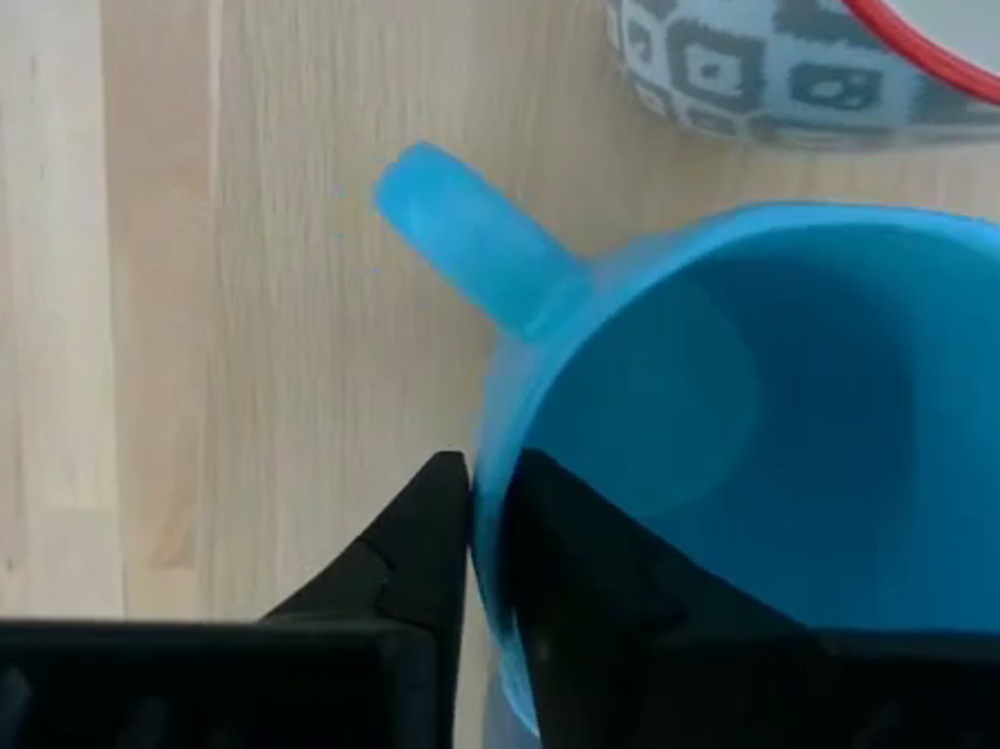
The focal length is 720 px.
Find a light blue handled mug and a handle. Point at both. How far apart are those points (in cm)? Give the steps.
Light blue handled mug: pixel (818, 378), depth ≈ 14.5 cm
Handle: pixel (483, 241), depth ≈ 9.6 cm
Offset across the image ≈ 7.5 cm
Depth offset = 14.5 − 9.6 = 4.9 cm
Total distance = √(offset across the image² + depth offset²) = √(7.5² + 4.9²) = 9.0 cm
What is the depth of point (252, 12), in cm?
17.3
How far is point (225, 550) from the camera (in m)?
0.195
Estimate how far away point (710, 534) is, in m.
0.156
